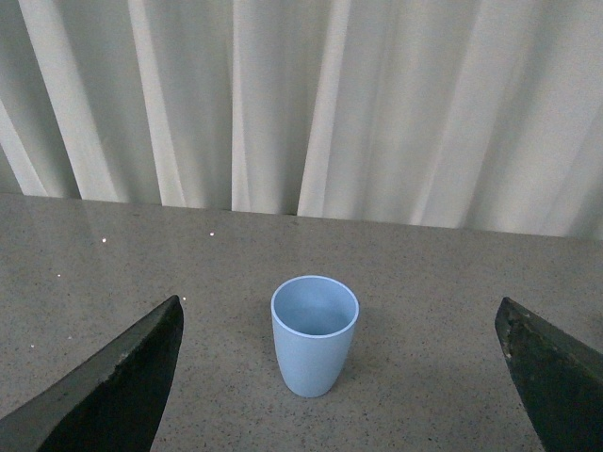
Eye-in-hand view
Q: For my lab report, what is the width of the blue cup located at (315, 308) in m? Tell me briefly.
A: Something like 0.07 m.
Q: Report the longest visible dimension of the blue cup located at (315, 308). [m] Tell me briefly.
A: Looks like 0.12 m.
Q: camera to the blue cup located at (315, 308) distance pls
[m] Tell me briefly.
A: About 0.38 m from the camera.
